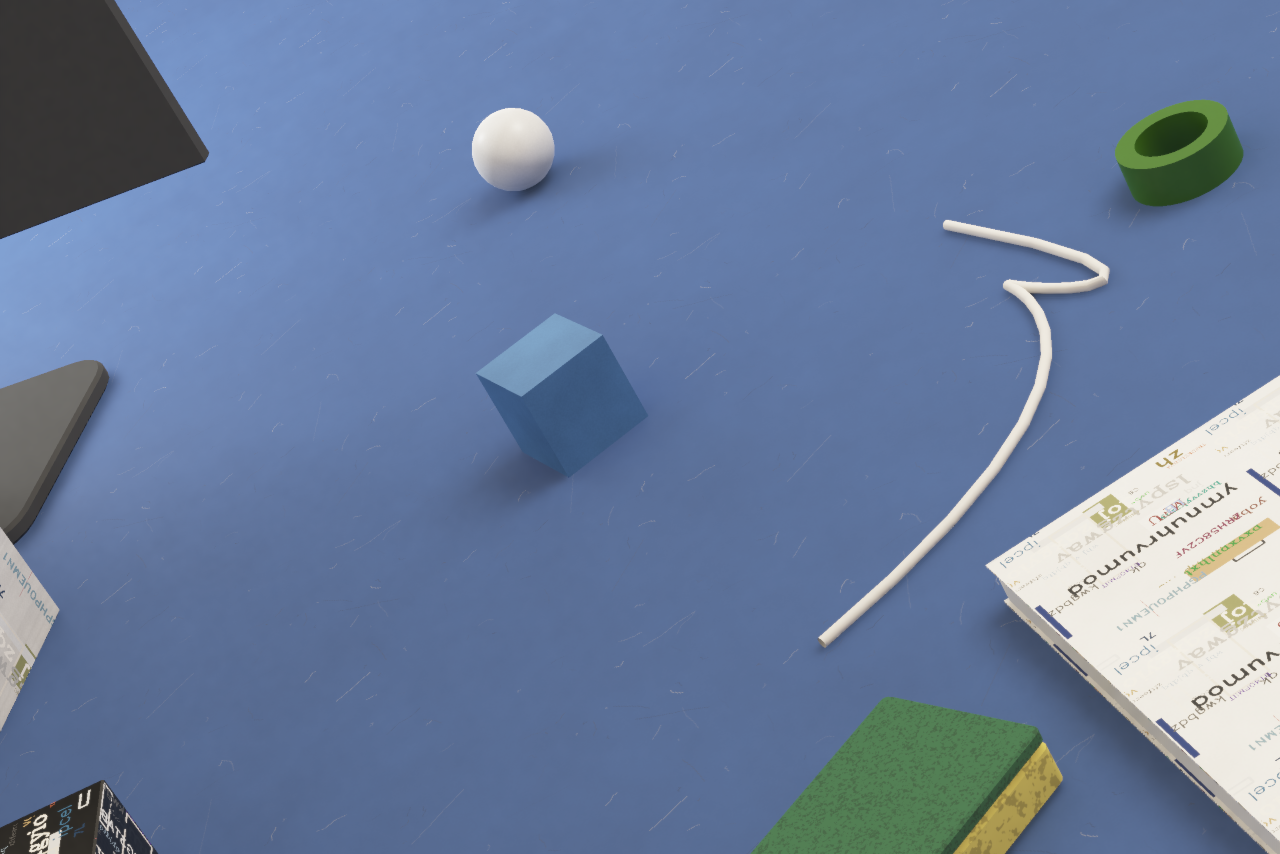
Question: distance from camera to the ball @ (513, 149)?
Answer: 4.9 feet

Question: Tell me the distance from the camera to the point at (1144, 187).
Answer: 3.9 feet

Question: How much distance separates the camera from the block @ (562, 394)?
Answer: 4.1 feet

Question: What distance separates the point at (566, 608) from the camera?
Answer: 3.8 feet

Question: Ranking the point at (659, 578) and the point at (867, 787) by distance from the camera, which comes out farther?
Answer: the point at (659, 578)

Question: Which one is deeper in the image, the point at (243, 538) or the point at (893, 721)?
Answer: the point at (243, 538)

